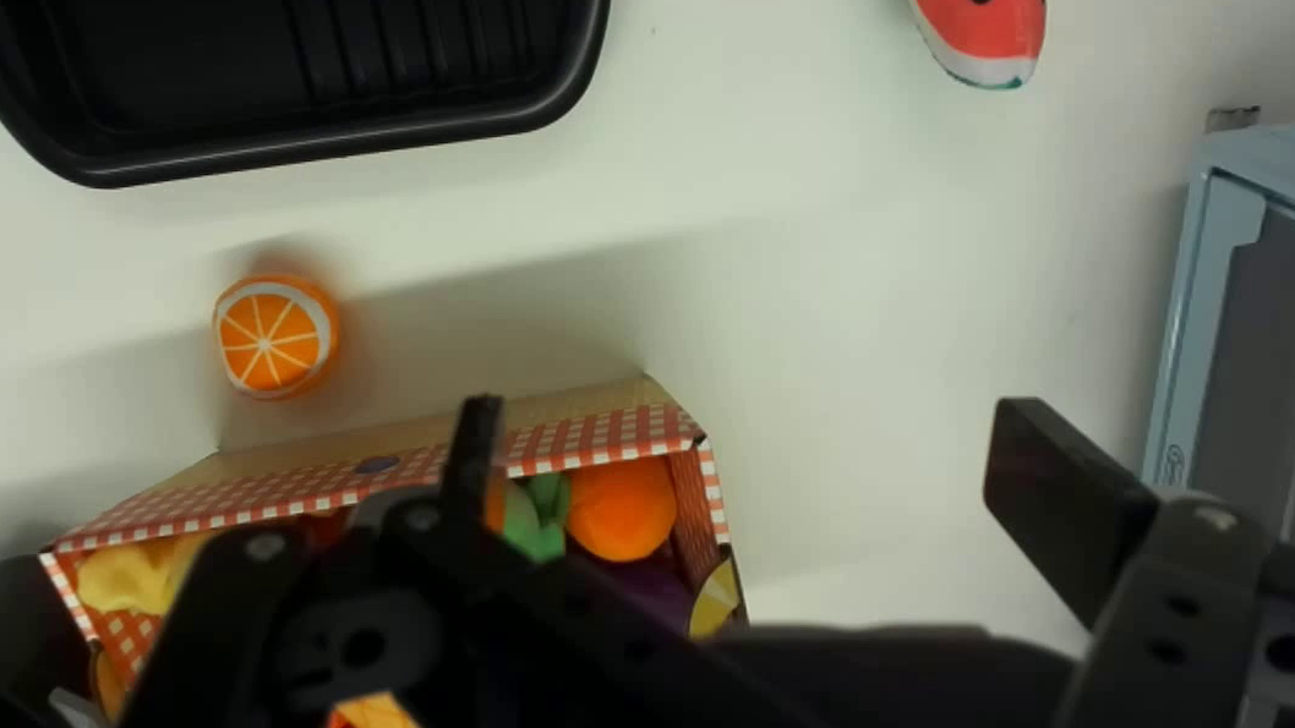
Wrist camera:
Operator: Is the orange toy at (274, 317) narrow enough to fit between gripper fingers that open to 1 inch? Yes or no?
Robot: No
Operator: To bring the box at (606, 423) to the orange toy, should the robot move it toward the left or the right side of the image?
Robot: left
